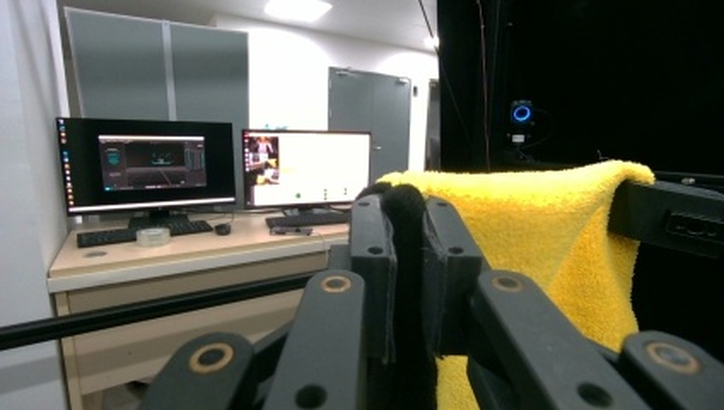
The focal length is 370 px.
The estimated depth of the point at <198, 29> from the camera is 1.7 m.
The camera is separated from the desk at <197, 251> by 1.2 m.
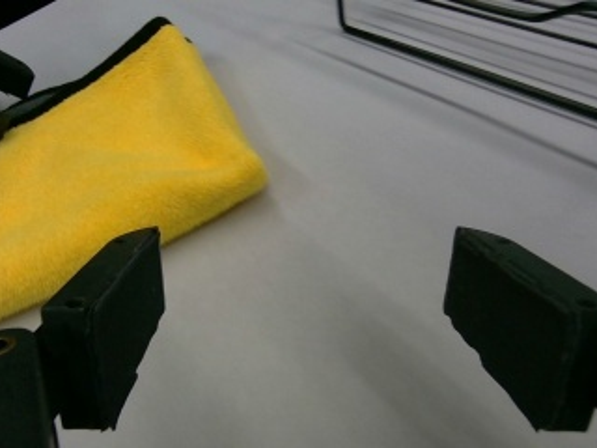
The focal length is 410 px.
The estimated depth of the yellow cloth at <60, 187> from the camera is 0.2 m.
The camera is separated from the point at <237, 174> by 0.2 m.
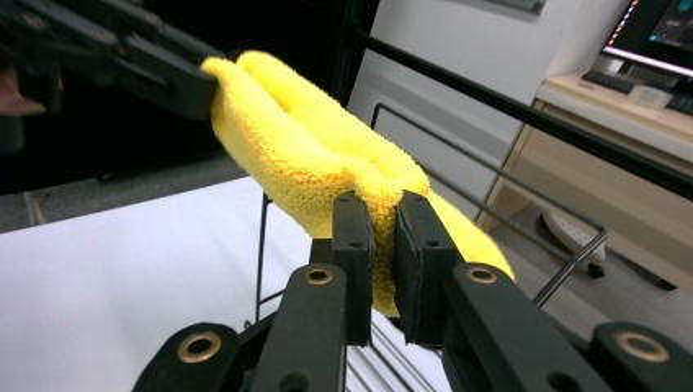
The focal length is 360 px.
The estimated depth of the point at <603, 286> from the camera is 1.5 m.
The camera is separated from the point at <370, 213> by 0.1 m.
